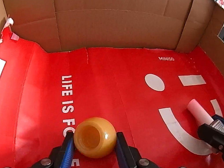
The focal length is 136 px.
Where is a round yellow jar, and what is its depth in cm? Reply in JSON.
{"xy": [95, 140], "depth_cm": 10.0}
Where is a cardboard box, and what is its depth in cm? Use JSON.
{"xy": [117, 16], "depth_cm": 16.2}
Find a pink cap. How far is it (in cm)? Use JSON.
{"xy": [198, 111], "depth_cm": 13.5}
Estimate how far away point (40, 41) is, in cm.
17.7
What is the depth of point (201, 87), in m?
0.179
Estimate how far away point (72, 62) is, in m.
0.188
